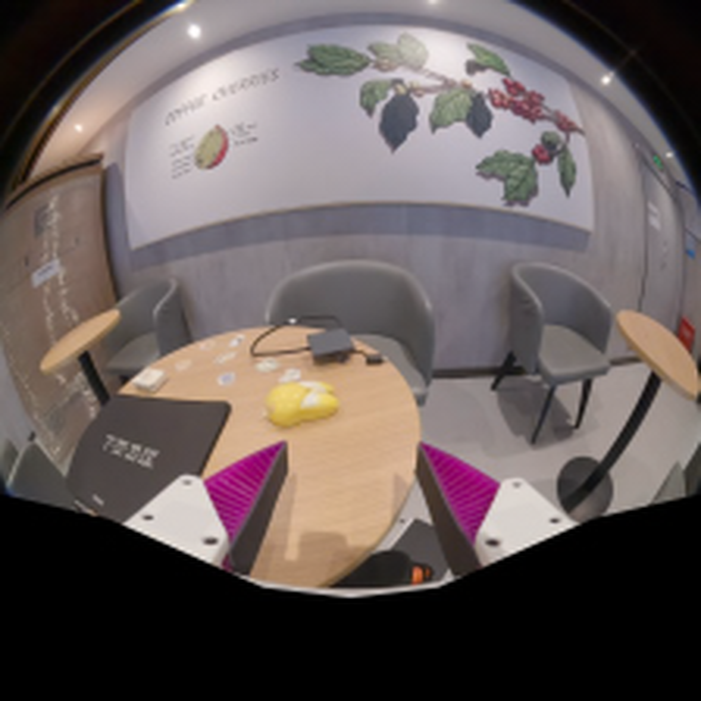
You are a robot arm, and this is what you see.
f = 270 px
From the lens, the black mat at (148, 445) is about 28.2 centimetres away.
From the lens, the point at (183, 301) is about 157.9 centimetres away.
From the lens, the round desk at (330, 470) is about 27.0 centimetres away.
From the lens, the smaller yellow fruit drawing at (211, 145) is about 99.4 centimetres away.
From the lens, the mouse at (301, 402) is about 33.0 centimetres away.
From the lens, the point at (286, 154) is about 105.0 centimetres away.
